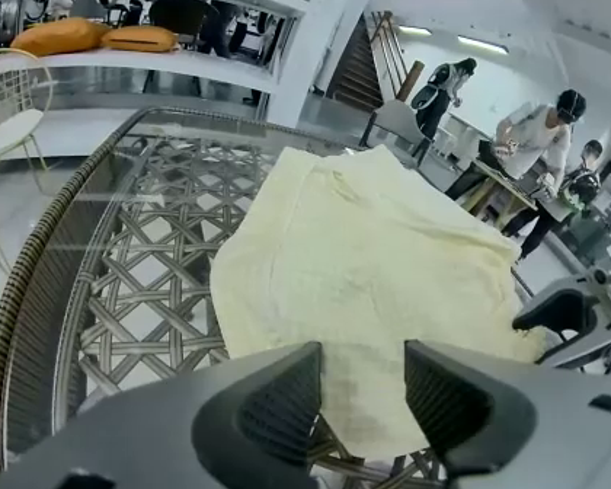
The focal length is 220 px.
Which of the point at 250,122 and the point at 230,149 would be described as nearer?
the point at 230,149

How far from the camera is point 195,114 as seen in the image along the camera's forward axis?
33.7cm

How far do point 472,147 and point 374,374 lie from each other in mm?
4247

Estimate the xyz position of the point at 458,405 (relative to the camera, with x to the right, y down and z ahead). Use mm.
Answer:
(55, 64, 60)

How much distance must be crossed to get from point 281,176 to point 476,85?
495.5cm

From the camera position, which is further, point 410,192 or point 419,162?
point 419,162

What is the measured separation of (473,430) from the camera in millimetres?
51

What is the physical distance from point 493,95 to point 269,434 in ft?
16.211

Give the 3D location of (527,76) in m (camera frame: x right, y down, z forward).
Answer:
(3.599, -2.969, 1.933)

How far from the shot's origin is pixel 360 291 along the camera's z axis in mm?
175

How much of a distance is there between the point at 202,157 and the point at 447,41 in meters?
5.824

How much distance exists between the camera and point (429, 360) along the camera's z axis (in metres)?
0.081

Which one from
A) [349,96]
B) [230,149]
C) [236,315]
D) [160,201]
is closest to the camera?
[236,315]

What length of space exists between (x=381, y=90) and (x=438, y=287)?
519.2 centimetres

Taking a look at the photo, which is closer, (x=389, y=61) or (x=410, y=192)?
(x=410, y=192)

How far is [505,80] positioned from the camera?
227.7 centimetres

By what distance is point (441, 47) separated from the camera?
3101mm

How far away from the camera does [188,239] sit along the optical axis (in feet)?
0.569

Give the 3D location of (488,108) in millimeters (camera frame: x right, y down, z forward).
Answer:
(3127, -2493, 2646)

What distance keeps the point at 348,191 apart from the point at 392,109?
1.767 meters

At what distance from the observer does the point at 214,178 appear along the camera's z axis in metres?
0.237

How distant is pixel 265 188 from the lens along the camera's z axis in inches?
8.70

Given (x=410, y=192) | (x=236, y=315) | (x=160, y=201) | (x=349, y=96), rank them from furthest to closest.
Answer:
(x=349, y=96), (x=410, y=192), (x=160, y=201), (x=236, y=315)
